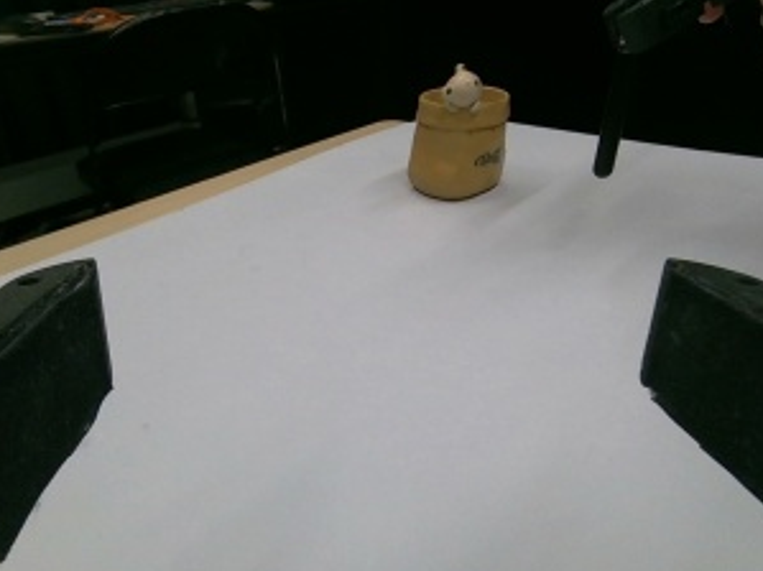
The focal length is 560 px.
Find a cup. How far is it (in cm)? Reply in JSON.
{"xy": [458, 138], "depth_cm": 44.2}
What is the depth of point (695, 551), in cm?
19.2
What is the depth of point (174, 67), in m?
1.237
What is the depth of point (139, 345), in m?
0.319
